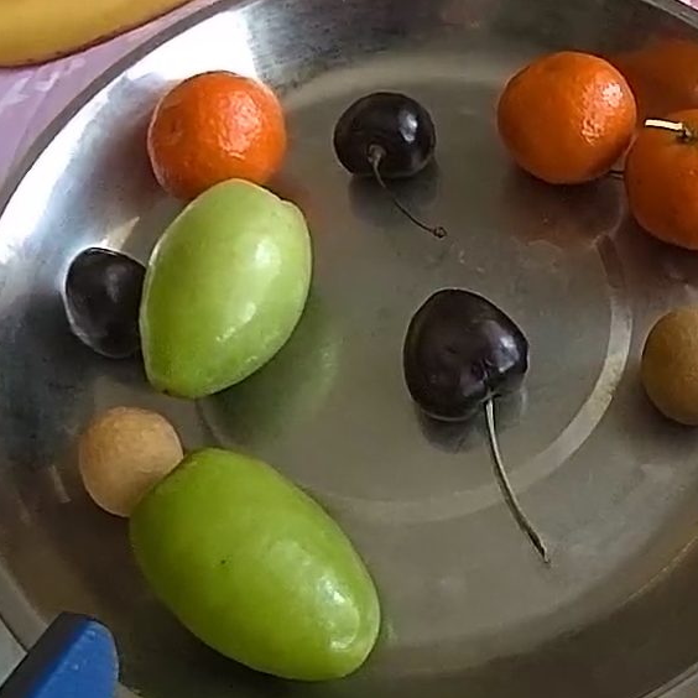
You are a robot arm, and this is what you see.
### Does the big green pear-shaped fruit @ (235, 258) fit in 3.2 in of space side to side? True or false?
true

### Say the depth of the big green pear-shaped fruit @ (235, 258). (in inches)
Close to 6.5 in.

